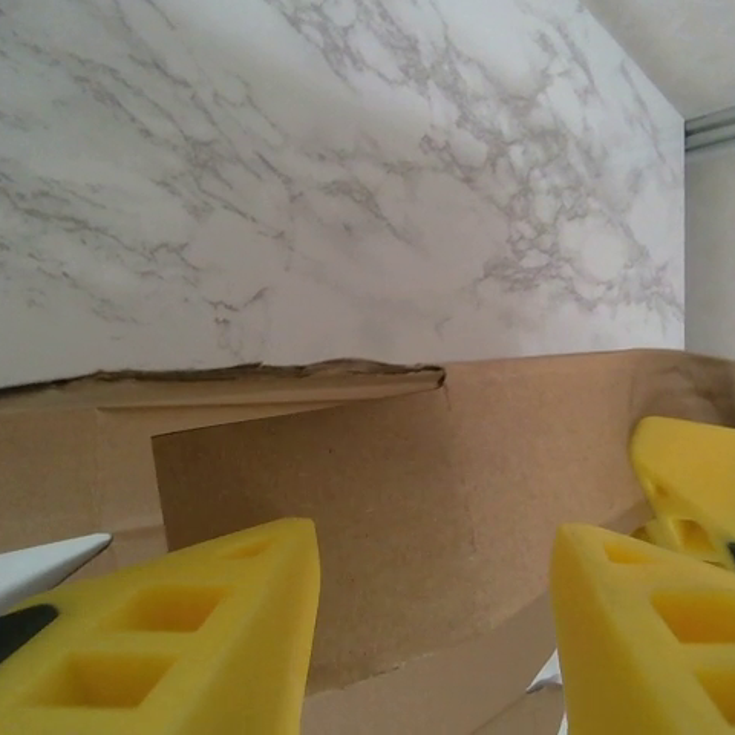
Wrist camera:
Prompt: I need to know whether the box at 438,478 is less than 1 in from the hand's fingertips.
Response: Yep

